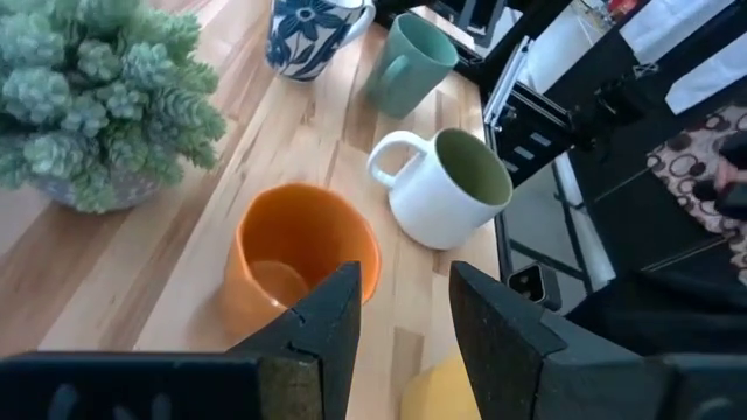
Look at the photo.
If you index the photo as a matrix with rows counted from the top, does the green mug at <418, 57> sit in an earlier row than the orange mug at <305, 232>? -> Yes
Which way should I push the green mug at <418, 57> to get it closer to the orange mug at <305, 232>: left or right, from the camera's view? -> Left
From the viewpoint of someone looking back toward the camera, is the white mug at <449, 187> right of the orange mug at <305, 232>? -> No
